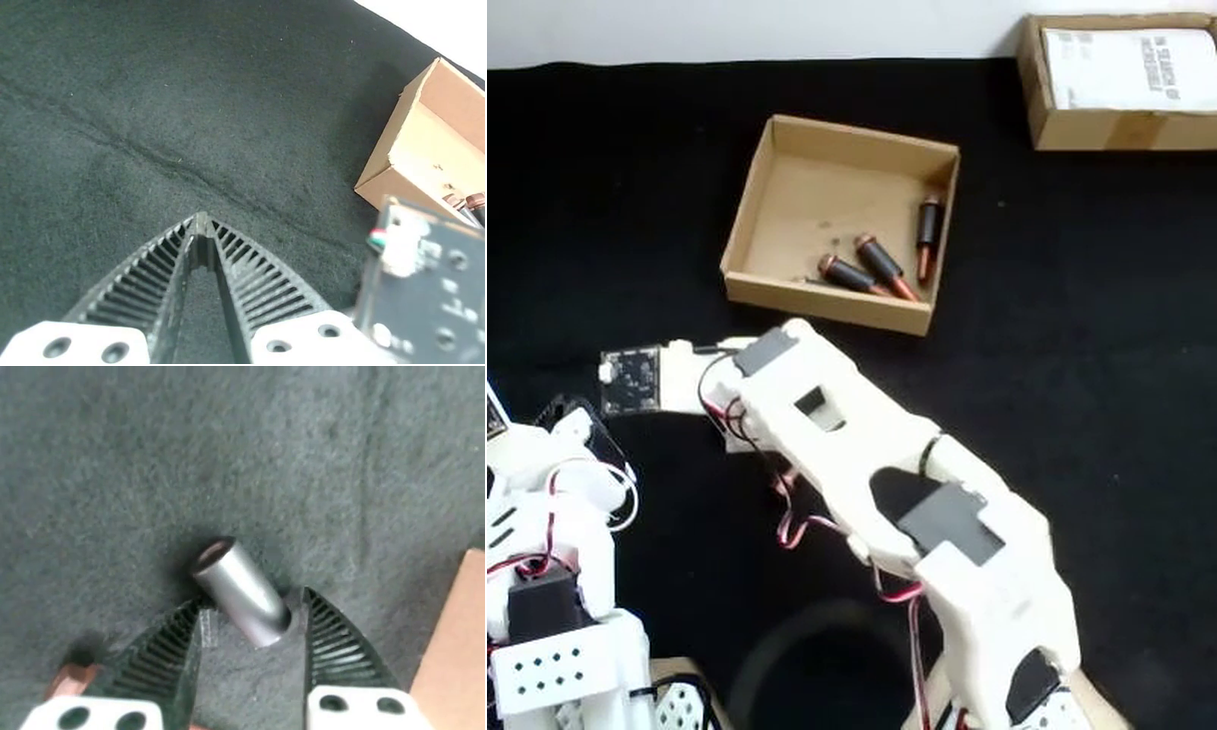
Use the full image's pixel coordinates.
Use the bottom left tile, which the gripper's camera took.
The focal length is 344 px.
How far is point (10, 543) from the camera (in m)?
0.11
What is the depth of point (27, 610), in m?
0.12
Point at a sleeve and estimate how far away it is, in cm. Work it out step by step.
Pixel: (241, 590)
Edges: (206, 548), (280, 637)
Apparent size = sqrt((280 - 206)**2 + (637 - 548)**2) = 116 px
Physical size ~ 4.1 cm
Depth = focal length * physical size / apparent size = 344 * 4.1 / 116 = 12.2 cm
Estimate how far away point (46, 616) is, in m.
0.12
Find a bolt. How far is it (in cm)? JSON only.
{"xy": [72, 677], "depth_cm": 11.9}
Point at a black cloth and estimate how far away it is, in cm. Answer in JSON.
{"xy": [114, 457], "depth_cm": 11.3}
